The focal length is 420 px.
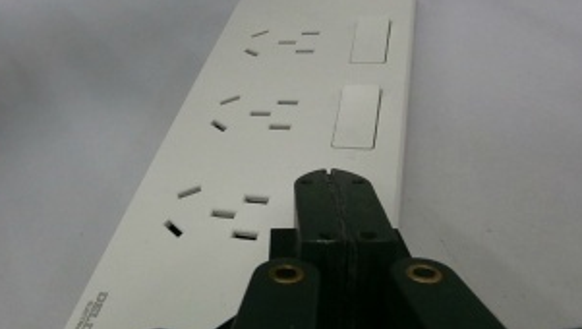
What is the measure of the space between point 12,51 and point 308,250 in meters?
0.282

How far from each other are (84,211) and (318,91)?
10.7 centimetres

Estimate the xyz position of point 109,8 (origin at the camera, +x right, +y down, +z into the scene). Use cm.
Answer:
(-12.3, -10.5, 28.7)

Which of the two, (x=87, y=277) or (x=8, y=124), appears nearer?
(x=87, y=277)

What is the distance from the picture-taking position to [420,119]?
0.564 feet

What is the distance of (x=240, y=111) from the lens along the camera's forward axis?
0.157 meters

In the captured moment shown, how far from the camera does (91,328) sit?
11.1cm

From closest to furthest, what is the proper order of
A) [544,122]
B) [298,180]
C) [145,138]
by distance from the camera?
[298,180]
[544,122]
[145,138]

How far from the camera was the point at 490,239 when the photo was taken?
13.3 cm

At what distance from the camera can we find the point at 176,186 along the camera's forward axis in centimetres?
13.9

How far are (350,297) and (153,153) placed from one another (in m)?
0.134

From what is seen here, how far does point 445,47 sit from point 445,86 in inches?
1.08

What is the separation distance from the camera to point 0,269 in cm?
16.0

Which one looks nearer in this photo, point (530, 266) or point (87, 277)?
point (530, 266)

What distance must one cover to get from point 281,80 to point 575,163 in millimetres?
110

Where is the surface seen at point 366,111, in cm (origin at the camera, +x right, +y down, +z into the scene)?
(2.6, -1.8, 14.4)

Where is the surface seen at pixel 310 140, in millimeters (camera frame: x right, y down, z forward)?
(7, -8, 142)

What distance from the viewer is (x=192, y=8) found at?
26.7 centimetres

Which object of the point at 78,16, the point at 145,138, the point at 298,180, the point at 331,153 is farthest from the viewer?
the point at 78,16

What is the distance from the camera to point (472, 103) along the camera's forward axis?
0.566ft

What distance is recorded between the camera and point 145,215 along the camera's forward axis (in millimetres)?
133

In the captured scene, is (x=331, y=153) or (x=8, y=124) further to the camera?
(x=8, y=124)

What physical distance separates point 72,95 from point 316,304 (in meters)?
0.212
